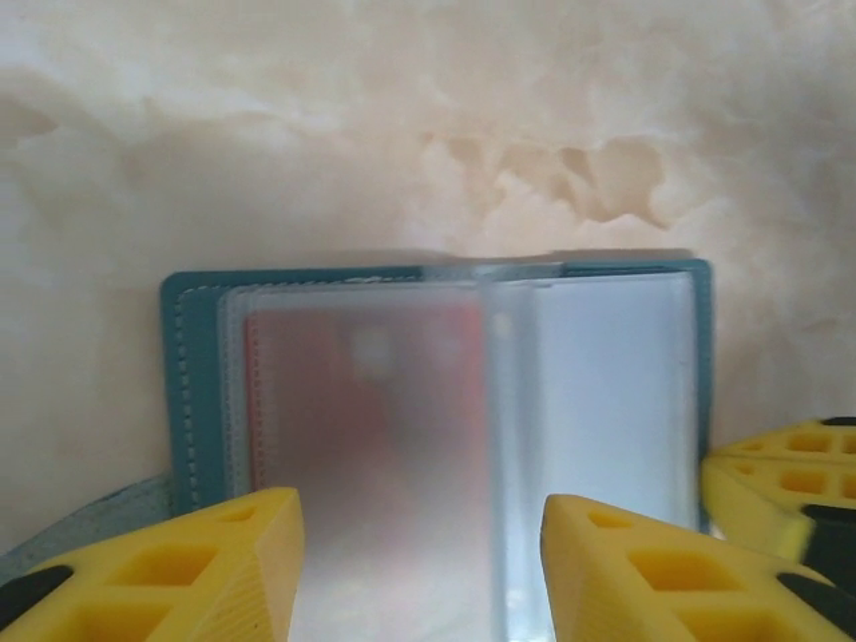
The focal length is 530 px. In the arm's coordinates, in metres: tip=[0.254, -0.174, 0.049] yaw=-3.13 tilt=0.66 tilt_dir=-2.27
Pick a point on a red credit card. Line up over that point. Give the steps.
Red credit card: at (363, 403)
Going straight down, the gripper lands at: (372, 483)
Error right in the picture ~ -0.003 m
Error up in the picture ~ 0.018 m
Picture right, in the arm's axes = (cos(yaw), sin(yaw)) = (cos(-3.13), sin(-3.13)) = (-1.000, -0.012)
Picture up, in the arm's axes = (-sin(yaw), cos(yaw)) = (0.012, -1.000)
Move = error right * picture right + error up * picture up = -0.003 * (-1.000, -0.012) + 0.018 * (0.012, -1.000) = (0.003, -0.018) m
New position = tip + move = (0.254, -0.174) + (0.003, -0.018) = (0.257, -0.192) m
Length of the move = sqrt(0.003**2 + (-0.018)**2) = 0.018 m
Lined up before moving (within 0.02 m)? 0.018 < 0.02, so yes
